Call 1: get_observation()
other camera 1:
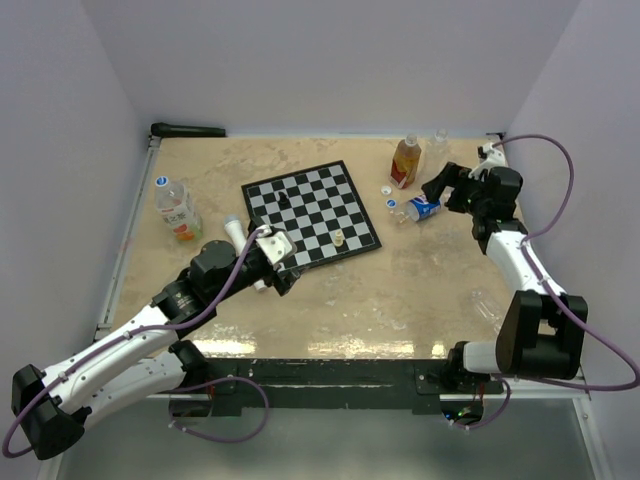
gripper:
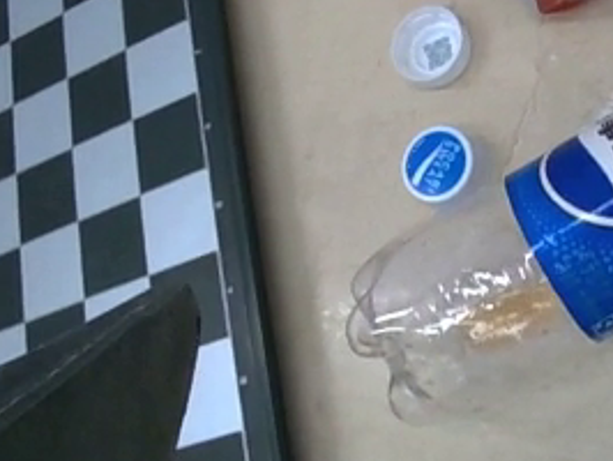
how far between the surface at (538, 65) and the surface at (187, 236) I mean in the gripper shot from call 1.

15.6 centimeters.

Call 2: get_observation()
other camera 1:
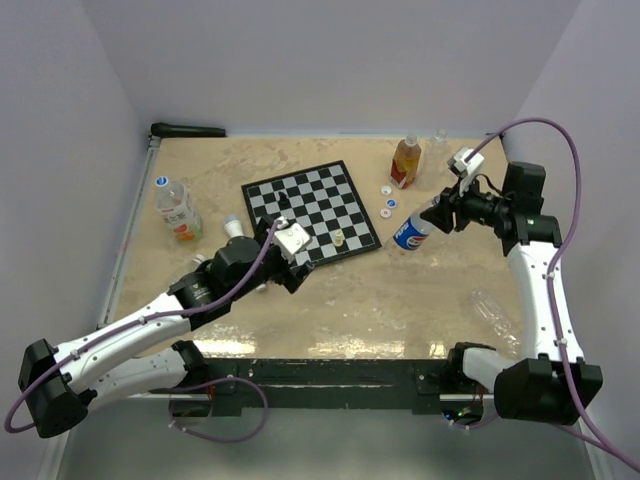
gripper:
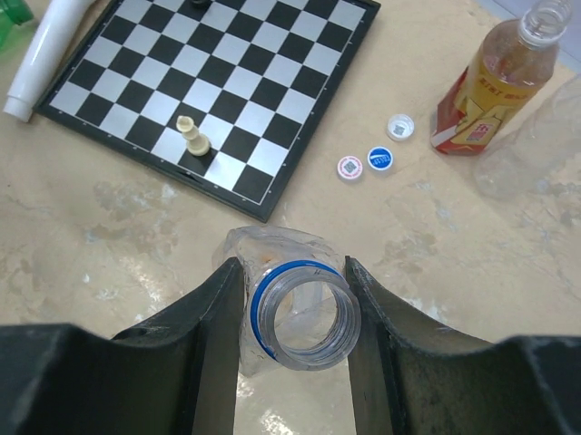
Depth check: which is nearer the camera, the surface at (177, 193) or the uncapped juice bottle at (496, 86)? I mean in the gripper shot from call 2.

The uncapped juice bottle at (496, 86).

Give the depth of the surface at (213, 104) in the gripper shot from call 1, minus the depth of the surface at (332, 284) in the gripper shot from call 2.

26.3 centimeters.

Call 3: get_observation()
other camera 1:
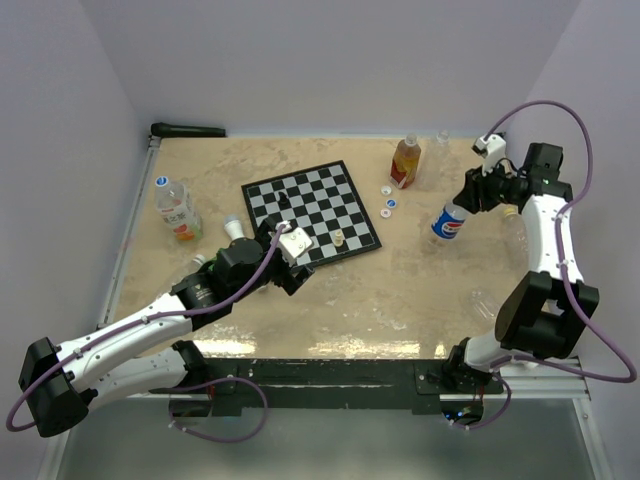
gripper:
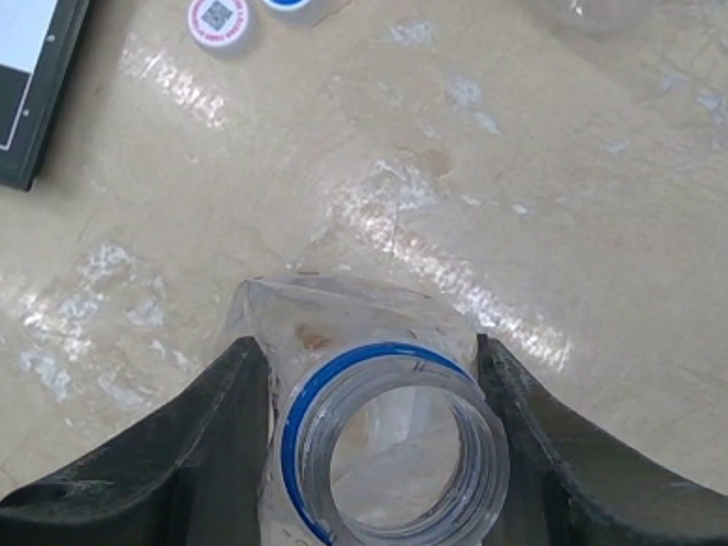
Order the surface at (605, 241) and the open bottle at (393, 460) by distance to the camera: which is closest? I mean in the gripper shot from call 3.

The open bottle at (393, 460).

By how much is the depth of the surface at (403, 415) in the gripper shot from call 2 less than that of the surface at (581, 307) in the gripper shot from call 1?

18.5 centimeters.

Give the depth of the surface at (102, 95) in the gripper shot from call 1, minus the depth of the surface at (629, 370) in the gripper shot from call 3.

9.7 centimeters.

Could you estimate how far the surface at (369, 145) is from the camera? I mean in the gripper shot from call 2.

42.3 centimeters.

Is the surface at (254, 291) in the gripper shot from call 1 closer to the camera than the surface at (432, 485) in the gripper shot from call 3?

No.

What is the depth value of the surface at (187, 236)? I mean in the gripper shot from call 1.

38.0 centimeters.

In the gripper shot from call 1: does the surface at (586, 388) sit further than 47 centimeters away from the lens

No.

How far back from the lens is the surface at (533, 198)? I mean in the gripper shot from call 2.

40.6 centimeters.

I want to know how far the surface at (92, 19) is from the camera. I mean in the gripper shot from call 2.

46.4 centimeters.

